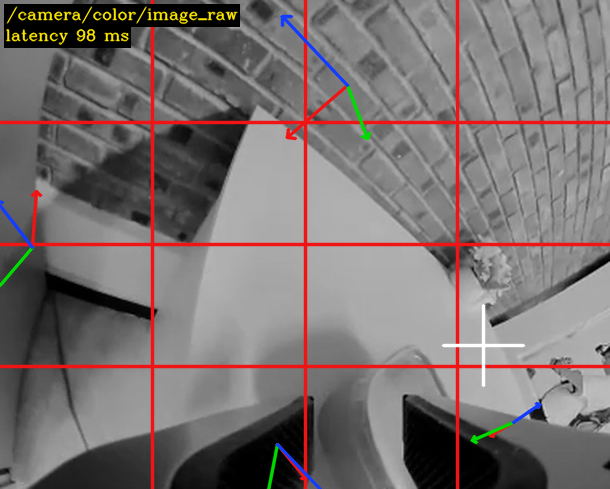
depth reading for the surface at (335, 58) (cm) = 32
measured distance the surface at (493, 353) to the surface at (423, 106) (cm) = 76
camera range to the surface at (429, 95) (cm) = 35
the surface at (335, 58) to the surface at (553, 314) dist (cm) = 163
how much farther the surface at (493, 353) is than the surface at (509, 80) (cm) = 27
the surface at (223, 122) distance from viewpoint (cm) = 39
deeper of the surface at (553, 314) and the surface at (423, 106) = surface at (553, 314)
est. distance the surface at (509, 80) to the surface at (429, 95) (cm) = 17
